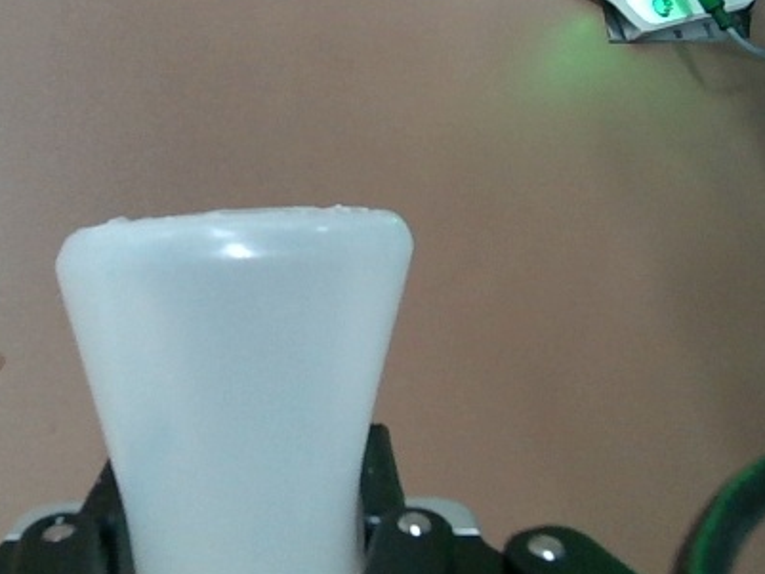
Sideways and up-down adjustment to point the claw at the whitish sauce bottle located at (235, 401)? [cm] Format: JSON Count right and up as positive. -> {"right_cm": -0.1, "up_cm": 2.8}
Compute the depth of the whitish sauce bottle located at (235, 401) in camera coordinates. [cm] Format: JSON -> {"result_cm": 12.7}
